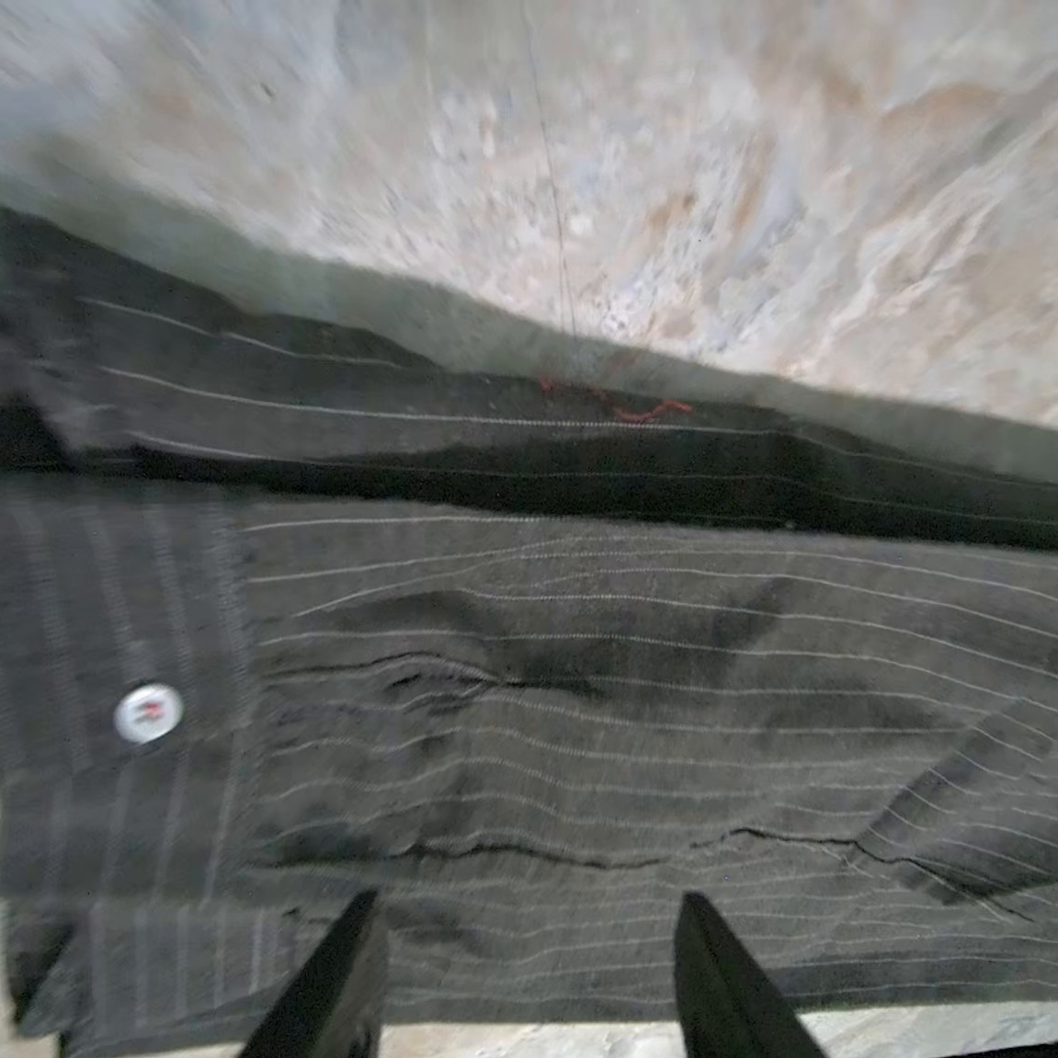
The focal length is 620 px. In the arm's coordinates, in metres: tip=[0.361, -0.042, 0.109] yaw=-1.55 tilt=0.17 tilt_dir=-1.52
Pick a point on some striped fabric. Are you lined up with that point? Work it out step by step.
Striped fabric: pixel (581, 653)
Going straight down, the gripper lands at: (473, 630)
Offset right in the image ≈ 0.031 m
Offset up in the image ≈ -0.014 m
Image right, in the arm's axes = (cos(yaw), sin(yaw)) = (cos(-1.55), sin(-1.55)) = (0.021, -1.000)
Image up, in the arm's axes = (-sin(yaw), cos(yaw)) = (1.000, 0.021)
Move = offset right × image right + offset up × image up = 0.031 × (0.021, -1.000) + (-0.014) × (1.000, 0.021) = (-0.013, -0.031) m
New position = tip + move = (0.361, -0.042) + (-0.013, -0.031) = (0.348, -0.073) m
Distance to move = √((-0.013)² + (-0.031)²) = 0.034 m
Lined up (within 0.02 m)? 0.034 ≥ 0.02, so no
